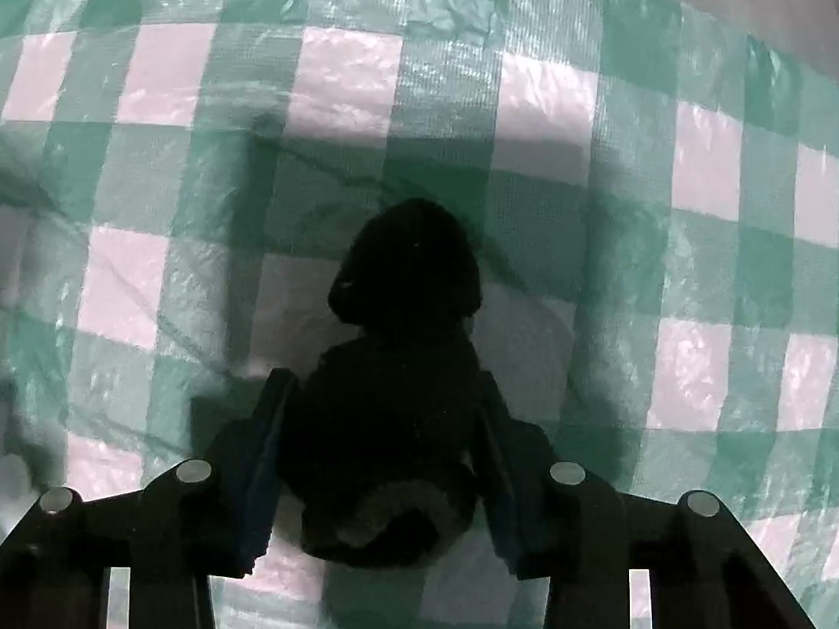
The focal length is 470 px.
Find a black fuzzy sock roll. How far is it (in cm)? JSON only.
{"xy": [399, 352], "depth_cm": 10.1}
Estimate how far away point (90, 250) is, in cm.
12.8
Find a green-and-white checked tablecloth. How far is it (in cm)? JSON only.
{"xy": [154, 76], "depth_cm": 13.1}
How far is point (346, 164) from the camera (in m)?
0.130
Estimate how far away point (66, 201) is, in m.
0.129
